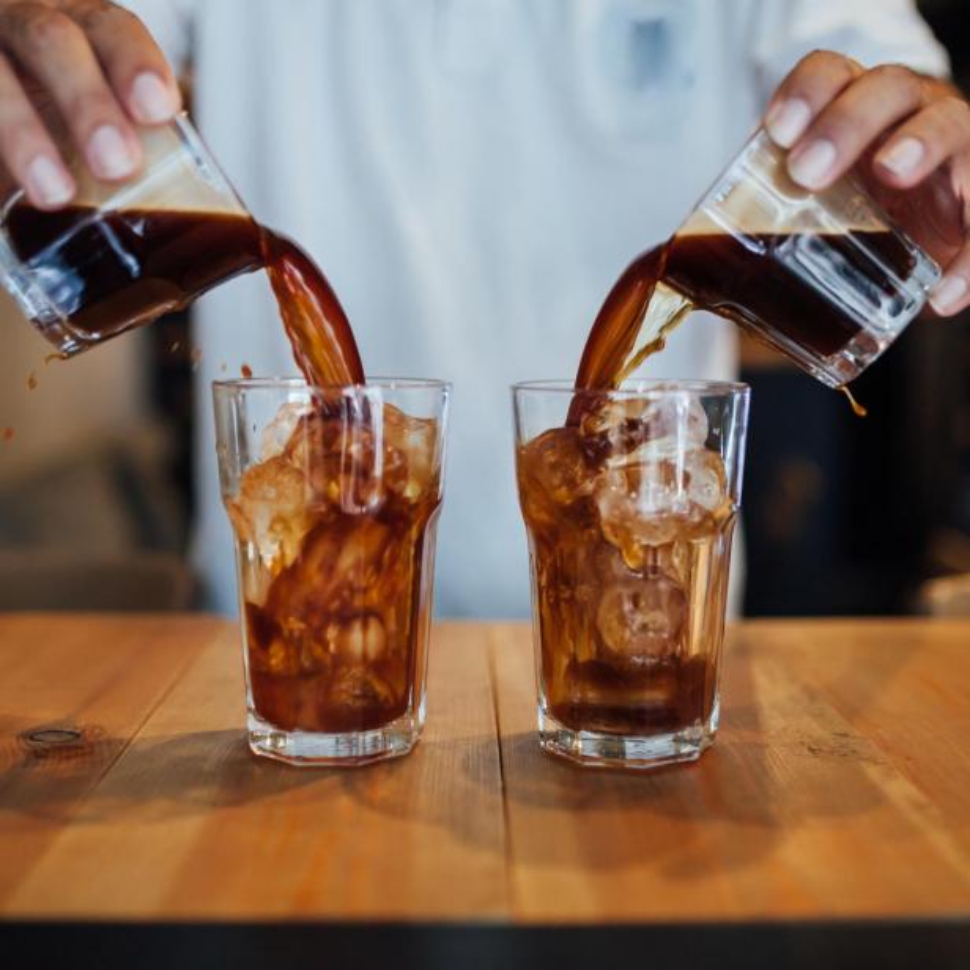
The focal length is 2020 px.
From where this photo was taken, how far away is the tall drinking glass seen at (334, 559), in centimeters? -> Approximately 71.5 cm
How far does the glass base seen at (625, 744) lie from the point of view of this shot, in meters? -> Approximately 0.723 m
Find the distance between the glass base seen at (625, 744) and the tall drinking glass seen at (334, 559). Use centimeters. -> Approximately 12.3 cm
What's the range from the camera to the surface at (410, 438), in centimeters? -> Approximately 72.4 cm
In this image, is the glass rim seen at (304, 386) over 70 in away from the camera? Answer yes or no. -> No
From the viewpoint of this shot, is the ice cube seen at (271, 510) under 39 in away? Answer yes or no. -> Yes
